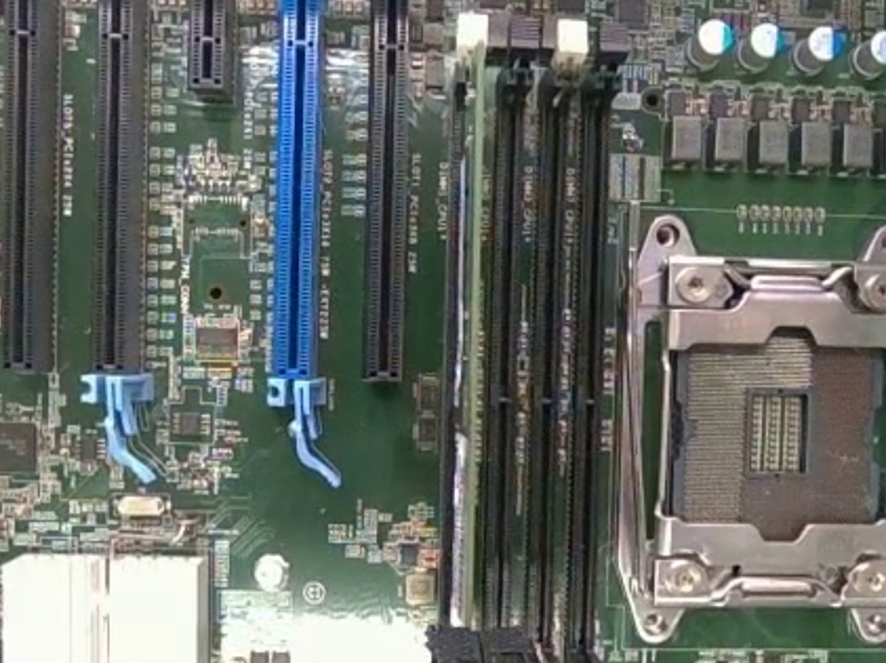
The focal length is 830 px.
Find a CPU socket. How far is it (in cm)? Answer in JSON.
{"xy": [779, 476], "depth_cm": 20.1}
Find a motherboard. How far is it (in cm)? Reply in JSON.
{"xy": [341, 270], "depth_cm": 19.7}
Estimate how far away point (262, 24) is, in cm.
19.5
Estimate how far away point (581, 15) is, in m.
0.20
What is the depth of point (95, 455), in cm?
19.6
